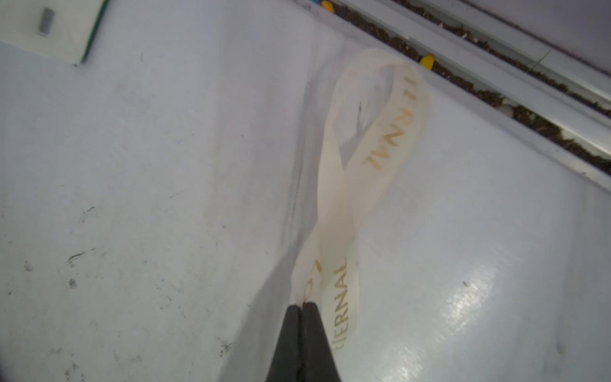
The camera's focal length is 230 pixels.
Prompt: ok so the point at <231, 29> and the point at <422, 228>, which one is further away from the camera in this shot
Response: Measured from the camera, the farther of the point at <231, 29> and the point at <422, 228> is the point at <231, 29>.

Prompt: what depth is the point at <461, 340> at
Give it in mm.
Response: In this image, the depth of the point at <461, 340> is roughly 122 mm.

Prompt: How far off is the point at <173, 231> from whoever took this picture, in mm?
Response: The point at <173, 231> appears at a camera distance of 161 mm.

Prompt: Under 70 mm from the camera, the point at <461, 147>? Write 1 for yes and 0 for no.
Response: 0

